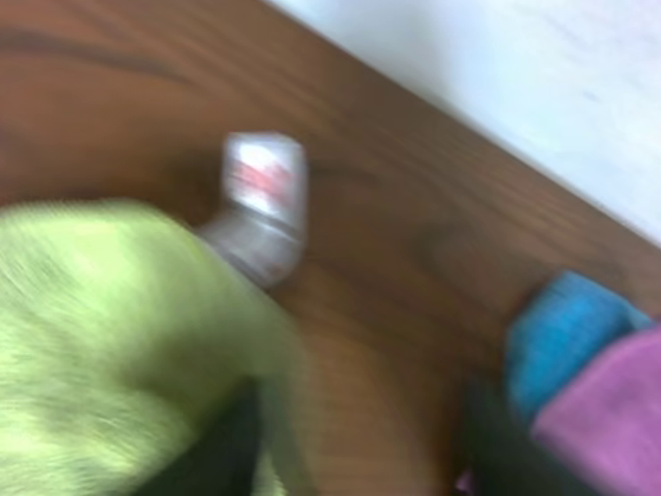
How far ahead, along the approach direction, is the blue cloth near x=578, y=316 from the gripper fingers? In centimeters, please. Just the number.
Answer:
17.0
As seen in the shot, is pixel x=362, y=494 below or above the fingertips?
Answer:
below
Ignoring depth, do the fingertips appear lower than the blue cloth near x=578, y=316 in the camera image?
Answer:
yes
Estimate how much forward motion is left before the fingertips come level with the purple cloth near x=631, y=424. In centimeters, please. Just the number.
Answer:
11.8
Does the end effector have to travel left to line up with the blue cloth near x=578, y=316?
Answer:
no
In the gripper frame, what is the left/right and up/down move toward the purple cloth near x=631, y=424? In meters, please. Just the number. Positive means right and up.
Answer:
[0.155, -0.128]
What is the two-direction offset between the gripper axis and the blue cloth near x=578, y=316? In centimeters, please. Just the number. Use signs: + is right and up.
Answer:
[14.0, -8.9]
